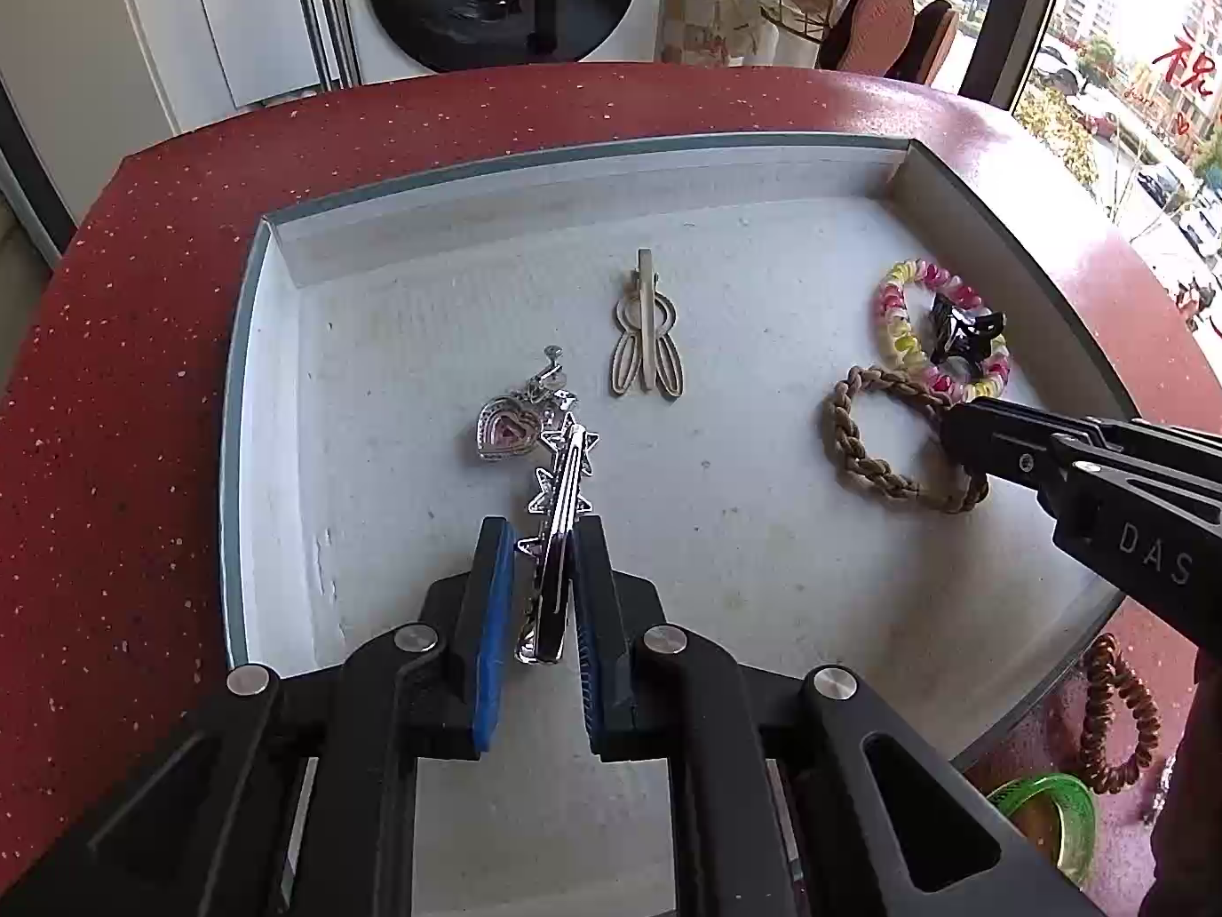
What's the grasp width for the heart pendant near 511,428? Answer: 1.8cm
